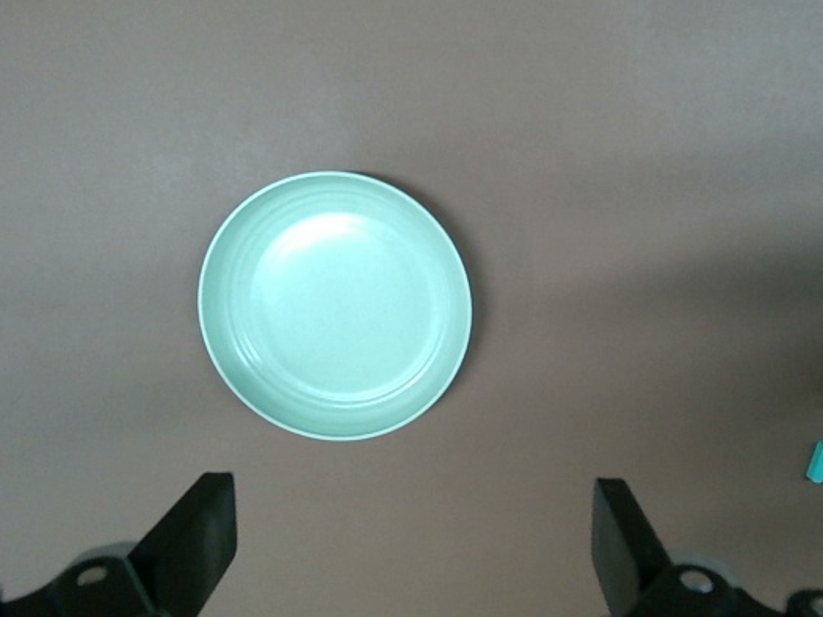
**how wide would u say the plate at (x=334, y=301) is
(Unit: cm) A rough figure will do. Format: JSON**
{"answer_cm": 20}

